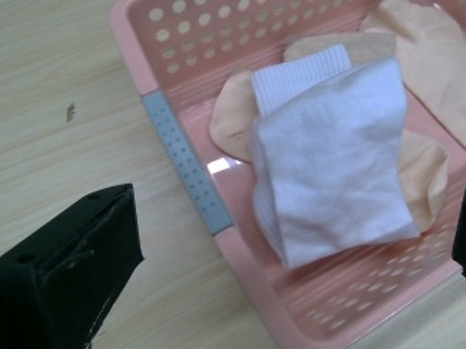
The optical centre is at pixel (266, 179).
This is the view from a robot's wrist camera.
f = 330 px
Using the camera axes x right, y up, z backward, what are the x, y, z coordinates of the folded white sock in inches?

(1.5, 0.2, -7.2)

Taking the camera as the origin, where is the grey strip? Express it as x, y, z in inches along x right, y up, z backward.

(-1.4, 0.3, -5.9)

